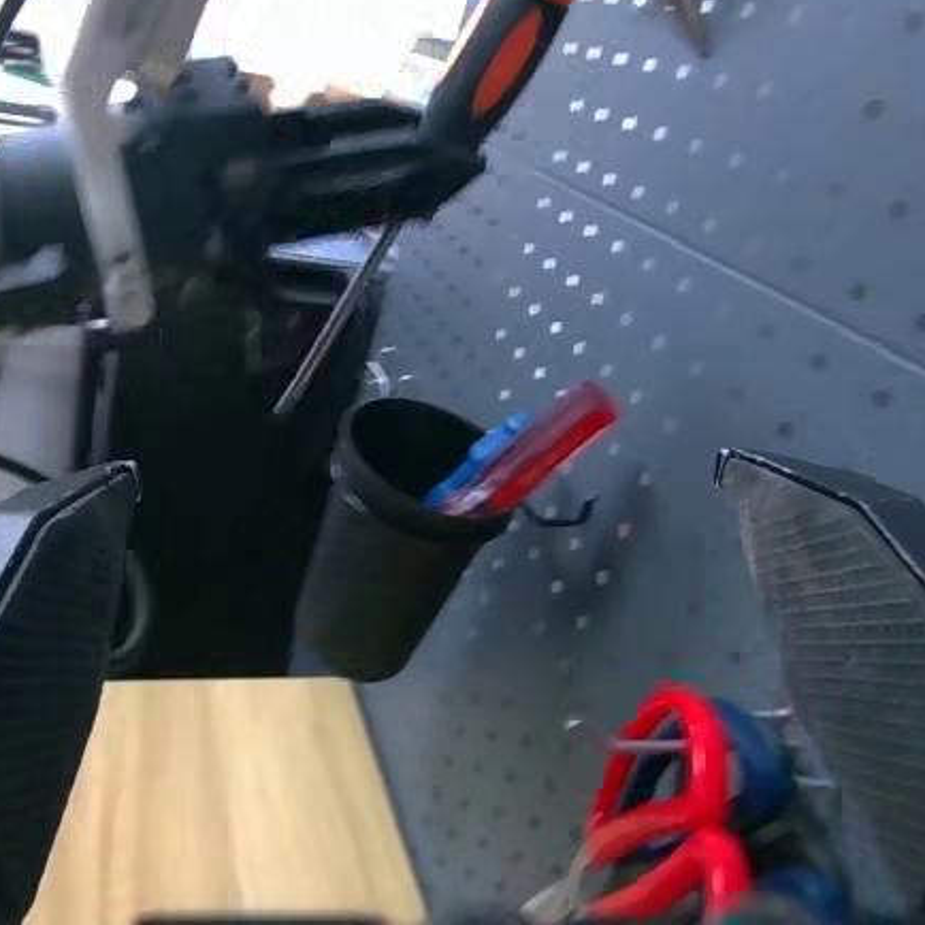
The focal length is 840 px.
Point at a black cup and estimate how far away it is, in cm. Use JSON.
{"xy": [386, 531], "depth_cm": 35.7}
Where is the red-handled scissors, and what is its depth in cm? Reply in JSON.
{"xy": [687, 796], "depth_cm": 23.9}
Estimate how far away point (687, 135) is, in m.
0.314
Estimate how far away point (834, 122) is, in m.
0.253
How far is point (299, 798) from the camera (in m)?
0.524
